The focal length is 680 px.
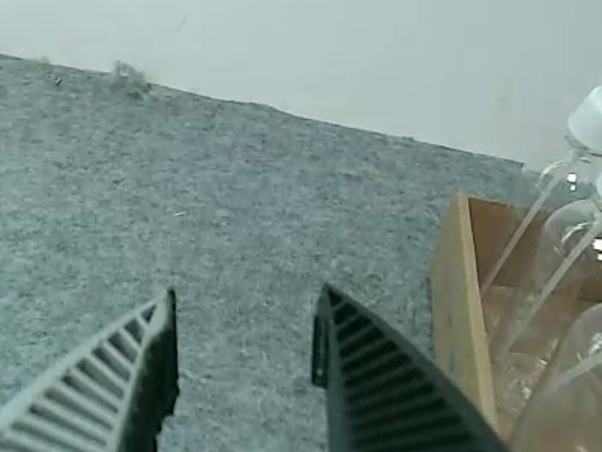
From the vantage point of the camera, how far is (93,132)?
49.3 cm

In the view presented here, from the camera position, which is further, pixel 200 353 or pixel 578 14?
pixel 578 14

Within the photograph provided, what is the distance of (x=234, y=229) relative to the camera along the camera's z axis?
43.9cm

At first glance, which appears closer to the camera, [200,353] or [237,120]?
[200,353]

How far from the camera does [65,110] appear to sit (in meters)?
0.510

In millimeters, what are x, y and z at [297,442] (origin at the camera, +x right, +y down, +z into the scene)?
(-2, 103, 328)

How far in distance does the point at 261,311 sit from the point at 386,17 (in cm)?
26.2

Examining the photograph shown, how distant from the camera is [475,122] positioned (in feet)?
1.853

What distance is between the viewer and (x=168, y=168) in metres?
0.476

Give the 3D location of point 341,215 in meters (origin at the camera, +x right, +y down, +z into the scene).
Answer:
(0.028, -0.007, 0.469)

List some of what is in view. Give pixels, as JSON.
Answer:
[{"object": "cardboard box", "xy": [461, 311]}]

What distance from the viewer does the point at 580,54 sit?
1.688 ft

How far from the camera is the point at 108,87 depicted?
54.2cm

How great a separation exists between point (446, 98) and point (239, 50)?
0.174m

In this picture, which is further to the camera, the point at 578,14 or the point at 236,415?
the point at 578,14

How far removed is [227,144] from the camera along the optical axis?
50.9 cm

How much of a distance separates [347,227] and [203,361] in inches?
5.98

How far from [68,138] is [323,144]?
0.193 meters
